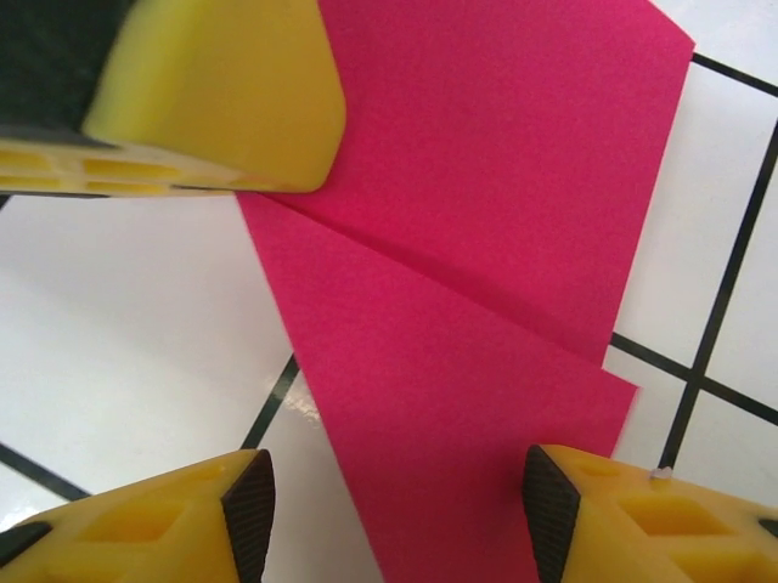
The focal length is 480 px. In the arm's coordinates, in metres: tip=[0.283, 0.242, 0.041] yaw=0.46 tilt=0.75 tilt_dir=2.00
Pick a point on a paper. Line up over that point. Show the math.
Paper: pixel (435, 391)
Going straight down, the gripper lands at: (395, 466)
Error right in the image: about 0.011 m
Error up in the image: about 0.018 m
Image right, in the arm's axes = (cos(yaw), sin(yaw)) = (cos(0.46), sin(0.46)) = (0.896, 0.444)
Image up, in the arm's axes = (-sin(yaw), cos(yaw)) = (-0.444, 0.896)
Move = error right * image right + error up * image up = 0.011 * (0.896, 0.444) + 0.018 * (-0.444, 0.896) = (0.002, 0.021) m
New position = tip + move = (0.283, 0.242) + (0.002, 0.021) = (0.285, 0.263) m
Distance to move = sqrt(0.002^2 + 0.021^2) = 0.021 m
Lined up already (within 0.02 m)? 0.021 >= 0.02, so no
